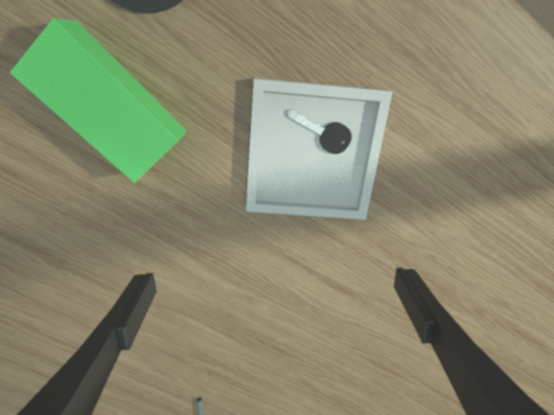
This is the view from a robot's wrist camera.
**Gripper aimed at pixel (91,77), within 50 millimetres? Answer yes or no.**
no

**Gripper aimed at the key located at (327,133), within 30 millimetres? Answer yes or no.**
no

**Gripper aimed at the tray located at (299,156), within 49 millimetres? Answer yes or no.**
yes

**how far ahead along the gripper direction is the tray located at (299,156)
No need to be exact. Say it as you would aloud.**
two hundred two millimetres

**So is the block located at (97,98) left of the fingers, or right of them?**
left

